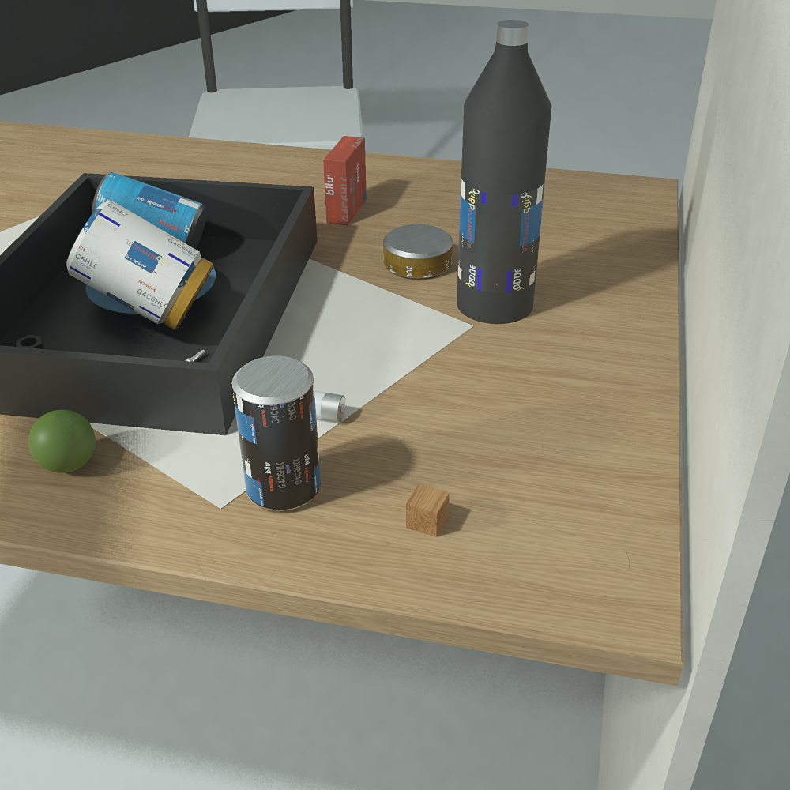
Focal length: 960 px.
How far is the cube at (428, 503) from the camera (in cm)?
81.1
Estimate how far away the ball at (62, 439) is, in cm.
82.5
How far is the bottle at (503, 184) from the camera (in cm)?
99.8
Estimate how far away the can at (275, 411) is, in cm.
82.4
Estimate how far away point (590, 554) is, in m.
0.786
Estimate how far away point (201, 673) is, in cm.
165.8
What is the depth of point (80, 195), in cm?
119.7
